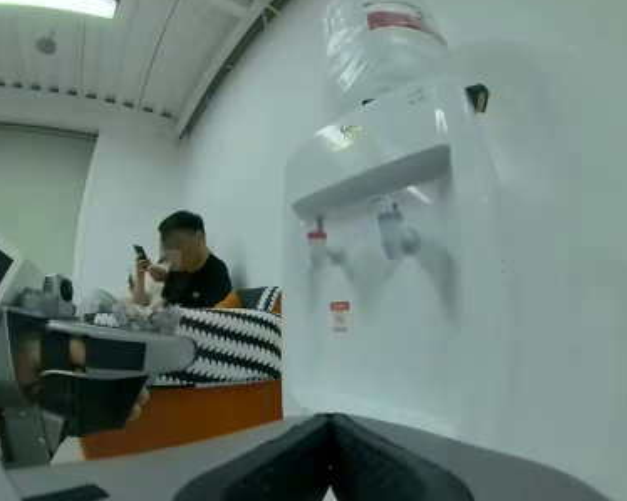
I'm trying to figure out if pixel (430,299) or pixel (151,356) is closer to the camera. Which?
That would be pixel (151,356).
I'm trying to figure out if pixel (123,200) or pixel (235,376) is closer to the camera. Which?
That would be pixel (235,376).
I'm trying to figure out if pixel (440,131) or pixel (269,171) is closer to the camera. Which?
That would be pixel (440,131).
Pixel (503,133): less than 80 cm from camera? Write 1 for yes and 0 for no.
1
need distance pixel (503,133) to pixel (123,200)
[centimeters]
325.8 cm
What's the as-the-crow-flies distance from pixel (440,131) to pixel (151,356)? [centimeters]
~32.4 cm
